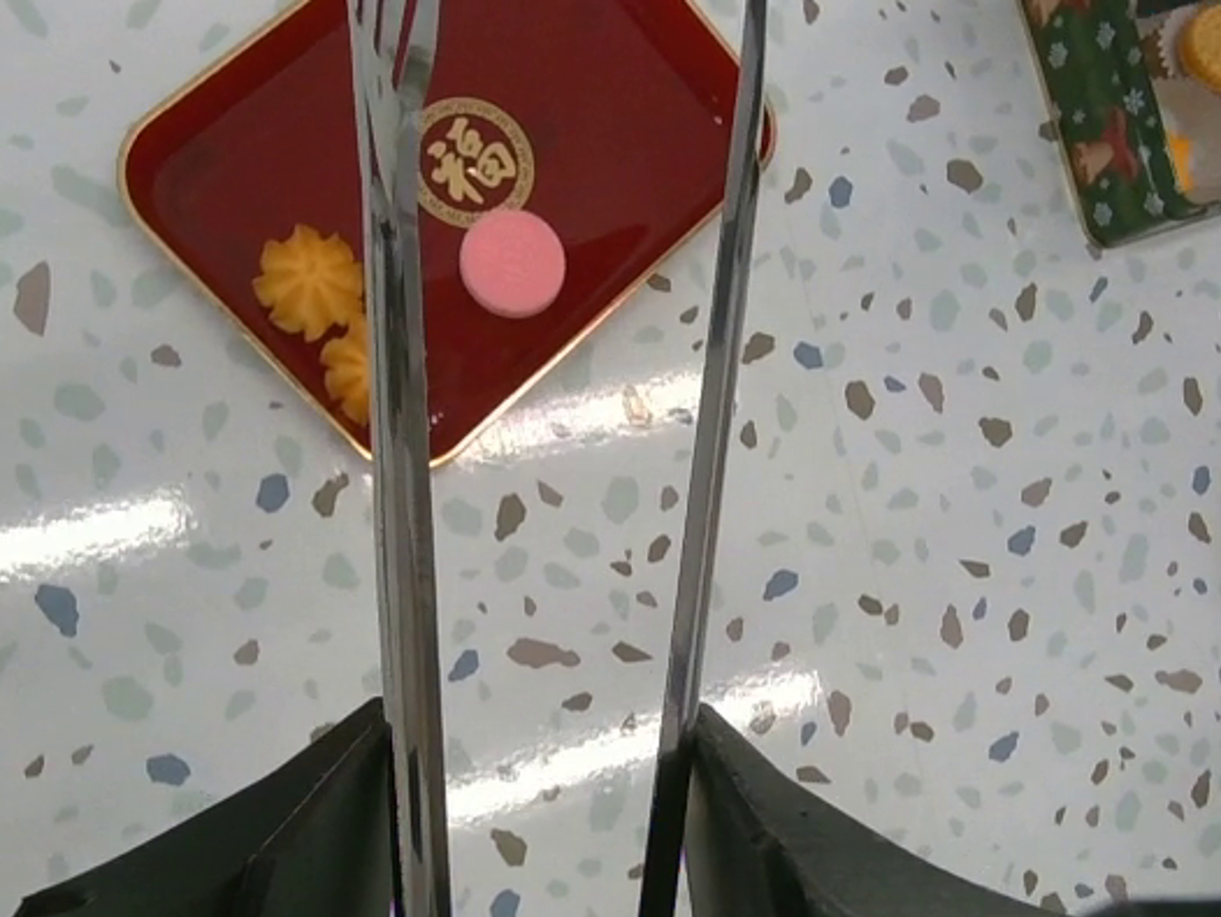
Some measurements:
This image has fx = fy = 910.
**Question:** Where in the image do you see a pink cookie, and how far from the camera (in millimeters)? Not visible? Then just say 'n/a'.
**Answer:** (511, 261), 376 millimeters

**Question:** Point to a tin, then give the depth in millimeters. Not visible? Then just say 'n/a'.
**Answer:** (1133, 140), 423 millimeters

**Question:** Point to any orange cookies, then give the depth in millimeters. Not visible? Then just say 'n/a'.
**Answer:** (307, 275), 348 millimeters

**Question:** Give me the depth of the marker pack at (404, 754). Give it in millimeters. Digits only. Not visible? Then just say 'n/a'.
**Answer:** n/a

